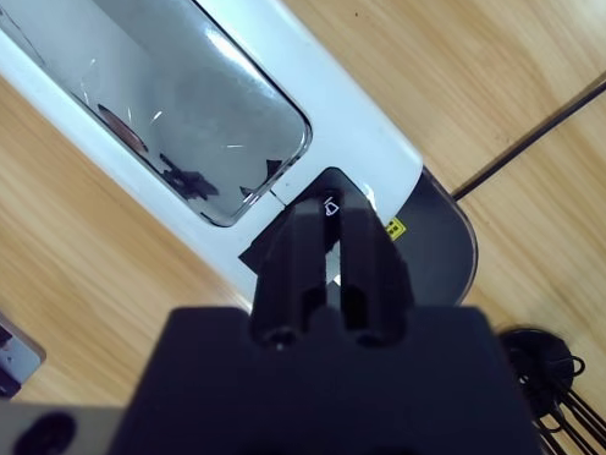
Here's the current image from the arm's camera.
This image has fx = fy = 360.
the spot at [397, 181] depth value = 13.2 cm
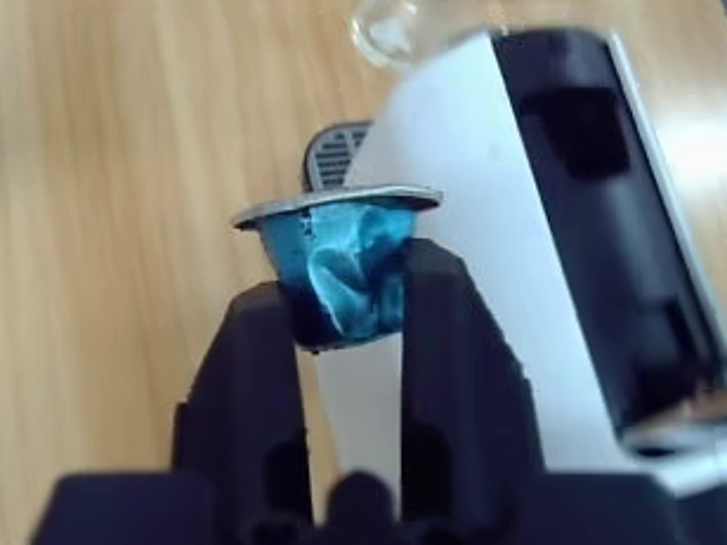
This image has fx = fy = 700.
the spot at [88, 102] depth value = 42.7 cm
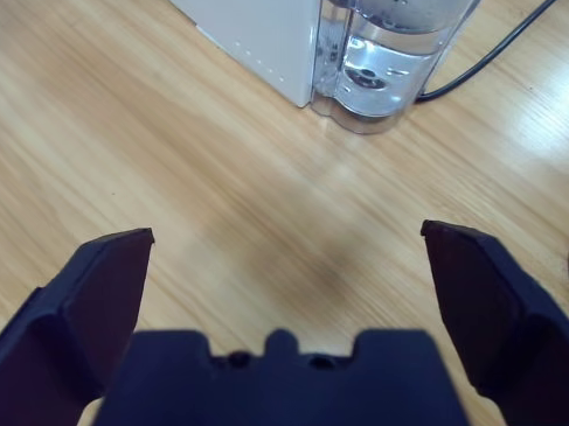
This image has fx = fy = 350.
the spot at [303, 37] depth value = 23.1 cm
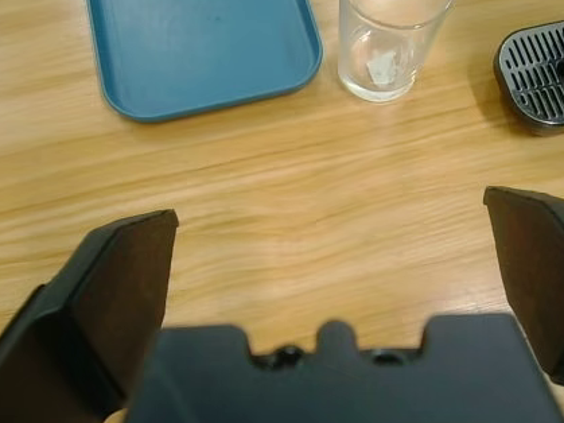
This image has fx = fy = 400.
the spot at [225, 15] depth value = 34.6 cm
